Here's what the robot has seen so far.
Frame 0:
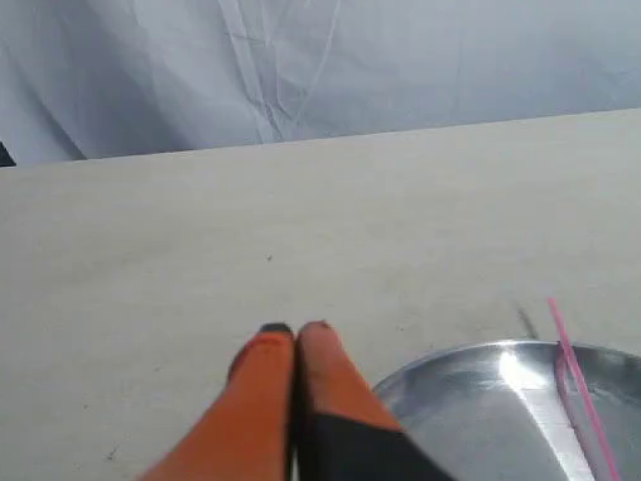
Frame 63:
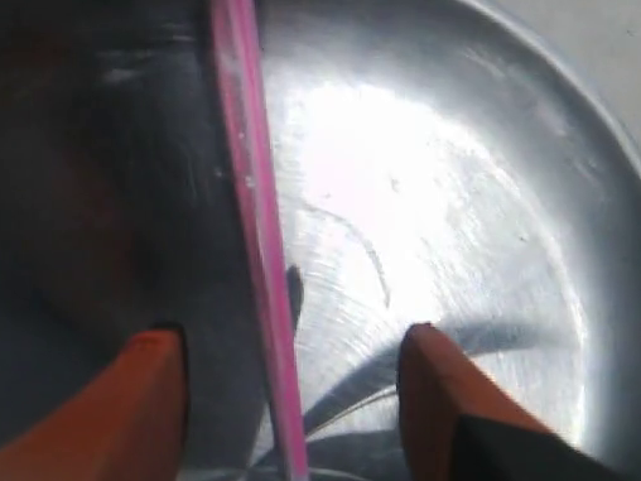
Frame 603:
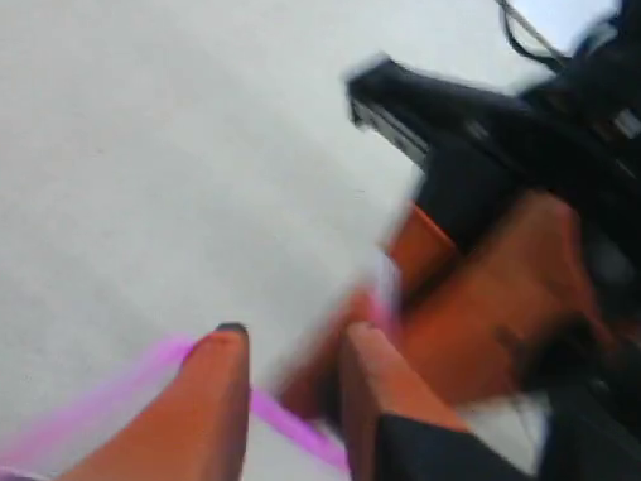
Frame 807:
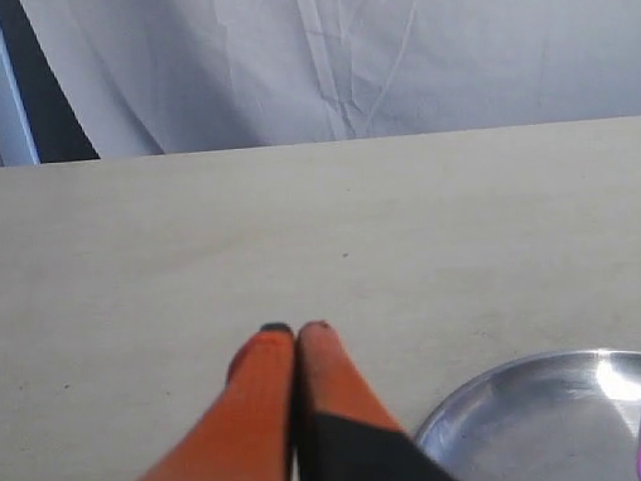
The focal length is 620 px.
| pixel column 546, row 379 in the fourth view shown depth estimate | 36.1 centimeters |
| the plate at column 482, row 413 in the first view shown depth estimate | 35.5 centimeters |
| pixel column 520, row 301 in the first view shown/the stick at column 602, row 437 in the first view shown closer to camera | the stick at column 602, row 437 in the first view shown |
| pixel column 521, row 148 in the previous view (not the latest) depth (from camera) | 17.9 centimeters |
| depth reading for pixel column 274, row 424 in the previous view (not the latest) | 33.2 centimeters |
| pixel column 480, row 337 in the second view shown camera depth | 15.8 centimeters |
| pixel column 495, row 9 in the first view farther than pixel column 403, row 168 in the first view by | 13.7 centimeters |
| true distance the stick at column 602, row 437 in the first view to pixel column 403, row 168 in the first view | 33.5 centimeters |
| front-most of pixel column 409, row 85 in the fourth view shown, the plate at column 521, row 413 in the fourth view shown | the plate at column 521, row 413 in the fourth view shown |
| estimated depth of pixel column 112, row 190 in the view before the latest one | 34.0 centimeters |
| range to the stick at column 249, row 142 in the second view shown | 12.9 centimeters |
